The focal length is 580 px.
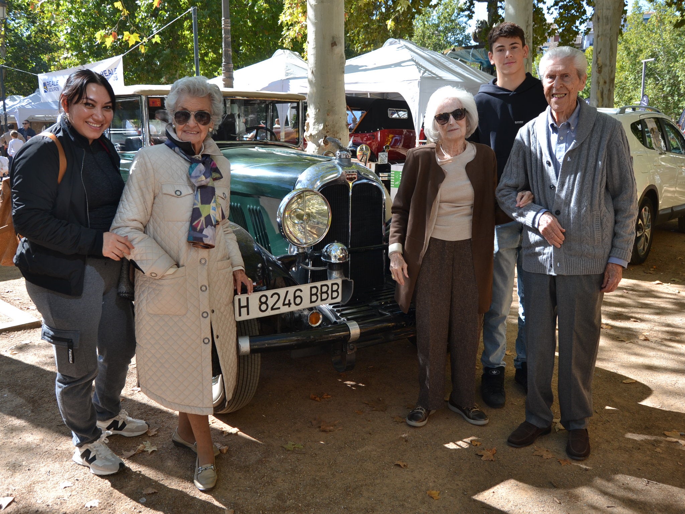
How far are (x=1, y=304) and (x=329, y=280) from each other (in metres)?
3.77

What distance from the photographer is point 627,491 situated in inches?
107

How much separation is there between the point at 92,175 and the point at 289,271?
139cm

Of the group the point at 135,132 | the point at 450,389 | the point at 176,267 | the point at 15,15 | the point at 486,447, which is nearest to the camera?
the point at 176,267

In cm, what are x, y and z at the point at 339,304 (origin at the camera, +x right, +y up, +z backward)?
(-2, -29, -354)

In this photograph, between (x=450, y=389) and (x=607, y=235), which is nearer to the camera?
(x=607, y=235)

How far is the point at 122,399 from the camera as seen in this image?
3664mm

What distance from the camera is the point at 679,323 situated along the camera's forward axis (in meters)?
5.22

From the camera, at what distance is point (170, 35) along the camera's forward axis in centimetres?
2150

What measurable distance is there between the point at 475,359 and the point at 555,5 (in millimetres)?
16440

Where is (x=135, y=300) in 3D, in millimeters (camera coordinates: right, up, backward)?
(-943, -199, -2648)

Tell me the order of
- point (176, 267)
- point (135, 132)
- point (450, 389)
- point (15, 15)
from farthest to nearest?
point (15, 15), point (135, 132), point (450, 389), point (176, 267)

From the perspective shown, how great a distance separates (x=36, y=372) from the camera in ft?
13.1

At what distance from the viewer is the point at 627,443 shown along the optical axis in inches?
124

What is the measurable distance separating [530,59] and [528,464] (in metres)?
7.59

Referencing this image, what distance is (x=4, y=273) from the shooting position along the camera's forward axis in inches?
264

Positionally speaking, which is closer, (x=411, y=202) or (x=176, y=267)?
(x=176, y=267)

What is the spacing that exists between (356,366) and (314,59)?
13.0 feet

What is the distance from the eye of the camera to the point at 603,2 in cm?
1192

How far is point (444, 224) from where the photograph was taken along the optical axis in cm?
317

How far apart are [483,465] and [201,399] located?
1.45 meters

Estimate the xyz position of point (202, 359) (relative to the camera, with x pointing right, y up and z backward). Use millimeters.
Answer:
(-631, -464, -2623)
